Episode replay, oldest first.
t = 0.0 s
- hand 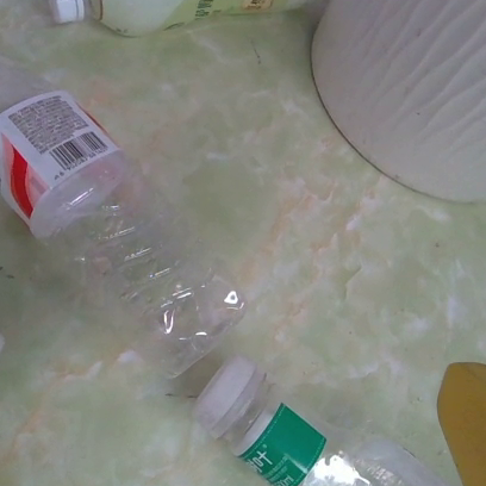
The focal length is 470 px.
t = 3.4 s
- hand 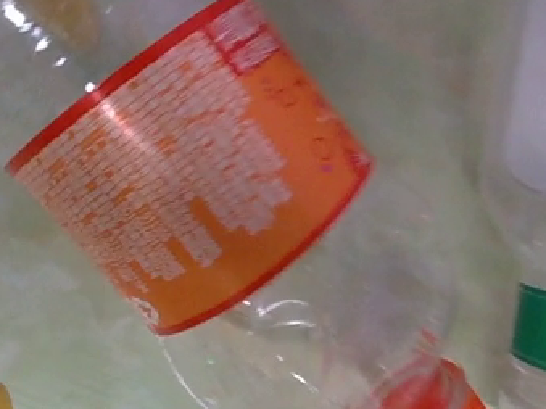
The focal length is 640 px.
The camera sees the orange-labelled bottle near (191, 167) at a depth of 4 inches.
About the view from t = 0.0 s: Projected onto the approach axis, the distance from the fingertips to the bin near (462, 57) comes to 7 inches.
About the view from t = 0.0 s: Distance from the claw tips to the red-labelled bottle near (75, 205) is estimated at 6 inches.
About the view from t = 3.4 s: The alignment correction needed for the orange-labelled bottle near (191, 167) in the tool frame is 1 inch to the left and 1 inch up.
